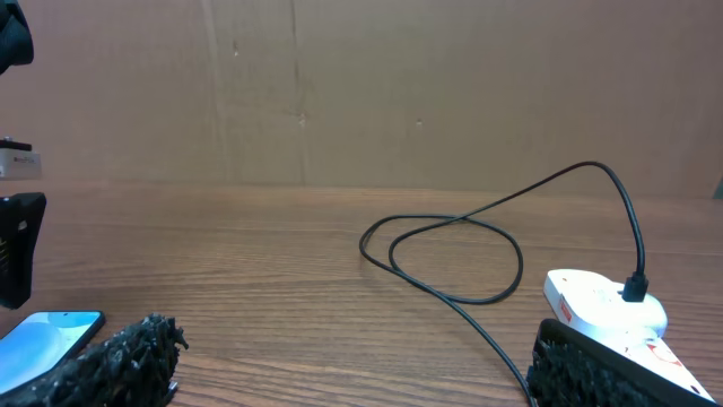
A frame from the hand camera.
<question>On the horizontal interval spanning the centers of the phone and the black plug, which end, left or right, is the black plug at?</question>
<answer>Right</answer>
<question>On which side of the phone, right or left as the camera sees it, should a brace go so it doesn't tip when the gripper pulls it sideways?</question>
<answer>Right</answer>
